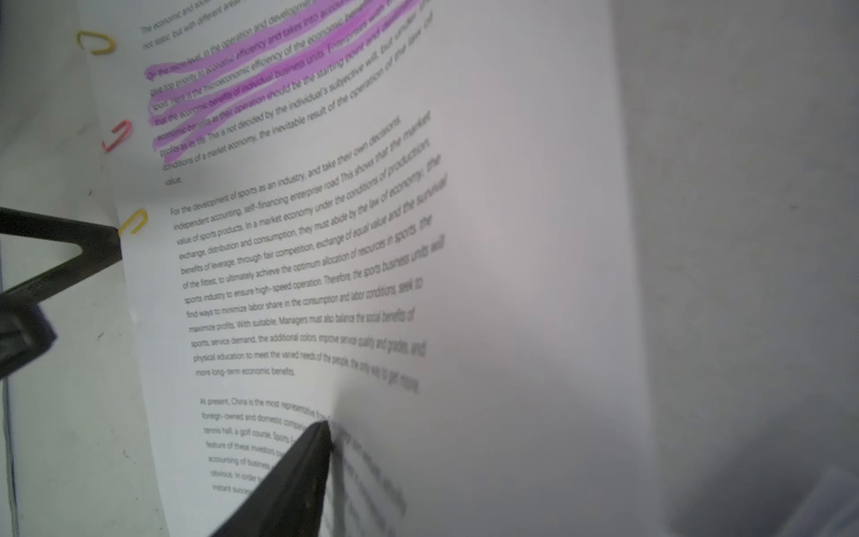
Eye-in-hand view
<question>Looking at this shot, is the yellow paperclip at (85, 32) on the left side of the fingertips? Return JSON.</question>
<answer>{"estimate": true}</answer>
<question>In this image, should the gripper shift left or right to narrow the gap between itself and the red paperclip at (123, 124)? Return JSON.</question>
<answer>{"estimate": "left"}</answer>
